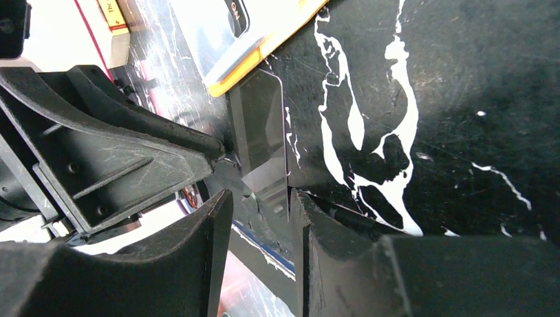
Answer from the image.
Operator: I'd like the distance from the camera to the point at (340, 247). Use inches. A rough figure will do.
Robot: The point at (340, 247) sits about 3 in away.
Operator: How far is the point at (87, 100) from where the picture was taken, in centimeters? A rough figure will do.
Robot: Close to 20 cm.
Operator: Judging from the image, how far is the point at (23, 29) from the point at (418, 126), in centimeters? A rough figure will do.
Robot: Best guess: 25 cm.
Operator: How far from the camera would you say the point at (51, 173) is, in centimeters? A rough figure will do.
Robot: 16 cm.
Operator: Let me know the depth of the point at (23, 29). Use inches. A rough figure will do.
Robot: It's 8 in away.
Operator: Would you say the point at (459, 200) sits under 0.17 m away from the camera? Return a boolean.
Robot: true
